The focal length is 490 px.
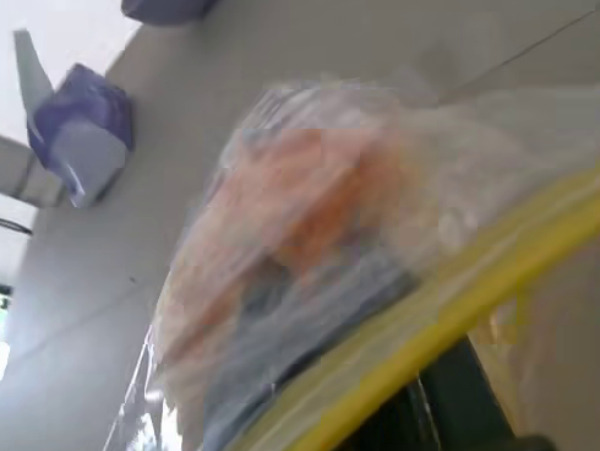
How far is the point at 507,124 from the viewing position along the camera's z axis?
0.142m

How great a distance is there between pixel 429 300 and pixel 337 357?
0.018m

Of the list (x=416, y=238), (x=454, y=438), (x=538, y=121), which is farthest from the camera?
(x=538, y=121)

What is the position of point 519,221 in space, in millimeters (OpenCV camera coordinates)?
(37, -1, 83)

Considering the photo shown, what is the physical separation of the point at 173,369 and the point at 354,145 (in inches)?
3.06

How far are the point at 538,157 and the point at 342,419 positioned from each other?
0.093 m

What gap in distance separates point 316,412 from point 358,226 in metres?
0.044

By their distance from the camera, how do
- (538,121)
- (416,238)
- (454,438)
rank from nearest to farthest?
1. (454,438)
2. (416,238)
3. (538,121)

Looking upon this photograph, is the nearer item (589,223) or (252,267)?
(589,223)

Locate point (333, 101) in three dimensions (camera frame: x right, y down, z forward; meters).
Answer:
(0.012, -0.046, 0.178)

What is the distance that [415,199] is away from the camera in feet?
0.339

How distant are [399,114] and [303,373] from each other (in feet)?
0.342

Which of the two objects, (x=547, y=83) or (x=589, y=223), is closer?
(x=589, y=223)

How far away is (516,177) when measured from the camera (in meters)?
0.121

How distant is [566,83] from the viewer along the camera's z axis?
0.545ft

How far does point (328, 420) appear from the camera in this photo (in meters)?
0.069

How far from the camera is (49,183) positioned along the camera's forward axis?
56.0 cm

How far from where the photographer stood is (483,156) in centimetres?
13.2

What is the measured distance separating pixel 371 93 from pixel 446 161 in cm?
8.9

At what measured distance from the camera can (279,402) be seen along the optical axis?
0.259 ft

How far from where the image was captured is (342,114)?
0.538 feet

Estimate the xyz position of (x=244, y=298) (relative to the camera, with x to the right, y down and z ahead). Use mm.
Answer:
(-14, 18, 120)
